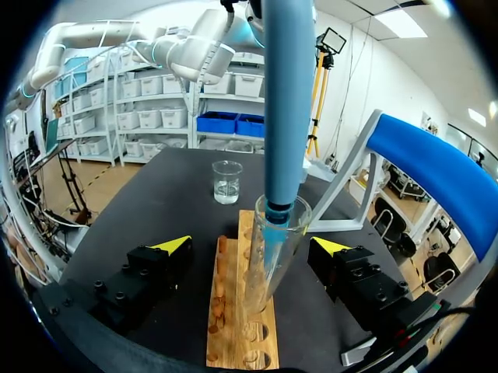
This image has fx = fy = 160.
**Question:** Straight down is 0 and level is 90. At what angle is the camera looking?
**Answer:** 57°

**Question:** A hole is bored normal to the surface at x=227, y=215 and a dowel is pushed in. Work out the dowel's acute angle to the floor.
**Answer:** 90°

